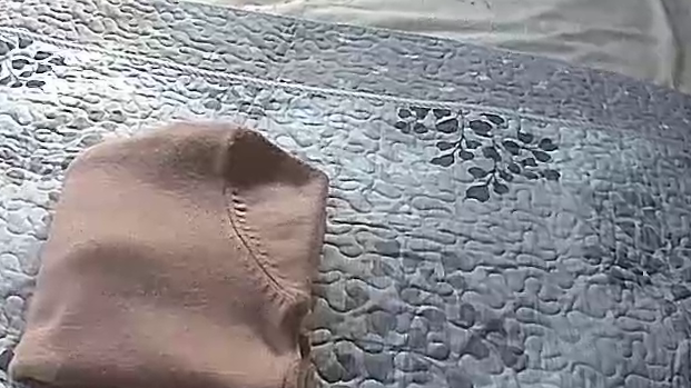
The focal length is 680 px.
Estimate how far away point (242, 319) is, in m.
0.516
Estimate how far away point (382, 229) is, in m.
0.640
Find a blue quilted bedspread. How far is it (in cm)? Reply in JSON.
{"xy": [539, 304], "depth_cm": 57.8}
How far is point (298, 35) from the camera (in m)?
0.908
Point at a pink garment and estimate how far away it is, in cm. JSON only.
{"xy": [177, 276], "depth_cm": 52.1}
